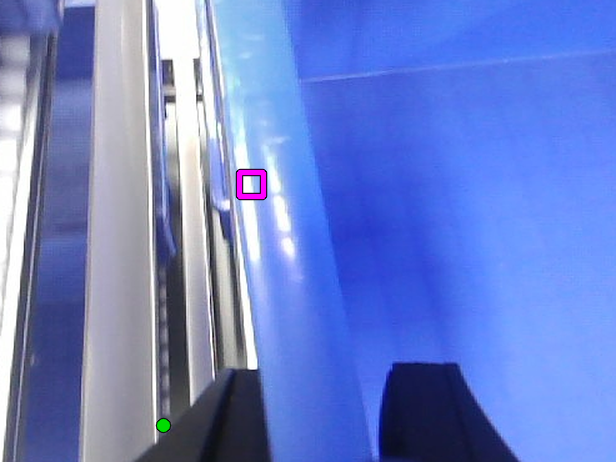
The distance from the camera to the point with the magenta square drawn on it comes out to 0.123 m.
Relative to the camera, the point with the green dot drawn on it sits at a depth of 0.325 m.
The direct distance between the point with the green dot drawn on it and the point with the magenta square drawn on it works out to 0.239 m.
